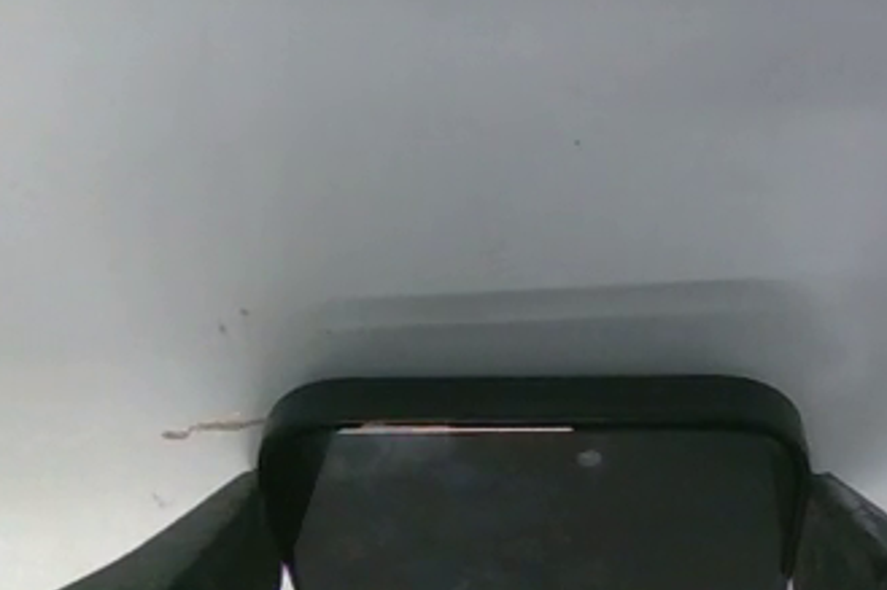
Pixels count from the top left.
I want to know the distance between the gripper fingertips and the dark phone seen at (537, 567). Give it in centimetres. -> 0.9
